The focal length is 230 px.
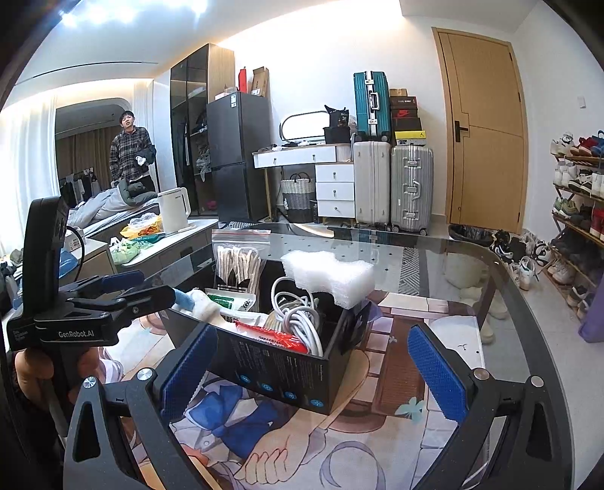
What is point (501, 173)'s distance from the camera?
5.180 feet

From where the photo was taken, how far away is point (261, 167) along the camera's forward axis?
2.12 meters

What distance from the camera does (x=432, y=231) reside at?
6.093 feet

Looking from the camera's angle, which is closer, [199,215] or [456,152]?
[456,152]

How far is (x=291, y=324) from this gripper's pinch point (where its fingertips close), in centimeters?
6.0

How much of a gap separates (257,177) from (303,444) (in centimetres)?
244.2

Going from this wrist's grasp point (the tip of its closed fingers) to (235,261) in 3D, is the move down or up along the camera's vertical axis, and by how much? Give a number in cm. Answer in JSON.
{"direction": "up", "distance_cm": 3.6}

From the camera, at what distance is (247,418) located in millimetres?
155

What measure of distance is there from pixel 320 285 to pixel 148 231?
128.6 cm

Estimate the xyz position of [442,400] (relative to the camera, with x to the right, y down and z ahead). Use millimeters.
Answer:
(48, 51, 64)

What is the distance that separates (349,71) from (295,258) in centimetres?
242.3

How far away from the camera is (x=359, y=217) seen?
1946 mm

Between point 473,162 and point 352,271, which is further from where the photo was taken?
point 473,162

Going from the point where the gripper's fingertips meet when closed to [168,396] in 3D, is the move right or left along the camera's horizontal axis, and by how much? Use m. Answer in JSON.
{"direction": "left", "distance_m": 0.048}

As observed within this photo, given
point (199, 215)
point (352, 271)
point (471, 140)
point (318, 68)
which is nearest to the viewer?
point (352, 271)

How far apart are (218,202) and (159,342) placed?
255.0cm

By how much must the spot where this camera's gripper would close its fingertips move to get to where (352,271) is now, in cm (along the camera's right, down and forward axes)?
(2.8, -2.9, 4.6)

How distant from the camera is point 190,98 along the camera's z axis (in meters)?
2.06

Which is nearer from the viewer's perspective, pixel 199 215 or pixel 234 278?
pixel 234 278

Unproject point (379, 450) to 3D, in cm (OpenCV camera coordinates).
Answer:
(4.9, 13.9, 12.3)

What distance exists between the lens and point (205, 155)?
7.706ft

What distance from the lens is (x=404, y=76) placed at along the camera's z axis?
5.058ft

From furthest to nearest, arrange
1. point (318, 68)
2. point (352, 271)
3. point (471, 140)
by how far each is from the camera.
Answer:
point (318, 68) → point (471, 140) → point (352, 271)

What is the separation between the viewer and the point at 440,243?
0.50 metres

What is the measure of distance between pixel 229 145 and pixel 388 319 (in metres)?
2.42

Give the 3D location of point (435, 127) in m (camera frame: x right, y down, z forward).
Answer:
(1.156, -1.266, 1.706)

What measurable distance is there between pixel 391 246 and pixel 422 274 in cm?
14.2
